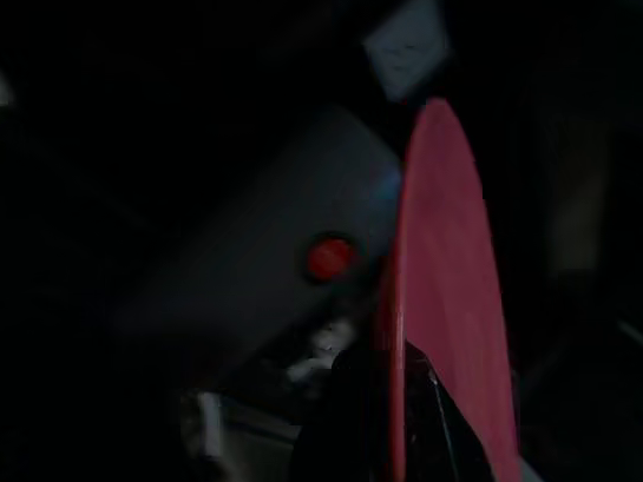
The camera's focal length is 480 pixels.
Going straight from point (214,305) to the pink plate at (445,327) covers 21.5 centimeters.
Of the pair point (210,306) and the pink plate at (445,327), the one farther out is point (210,306).
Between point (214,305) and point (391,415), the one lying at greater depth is point (214,305).
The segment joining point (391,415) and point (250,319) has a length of 30.1 centimeters.
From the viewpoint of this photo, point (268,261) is 35.0 centimeters away.
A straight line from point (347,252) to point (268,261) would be 5.9 centimeters long.
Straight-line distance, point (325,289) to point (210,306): 8.8 centimeters.
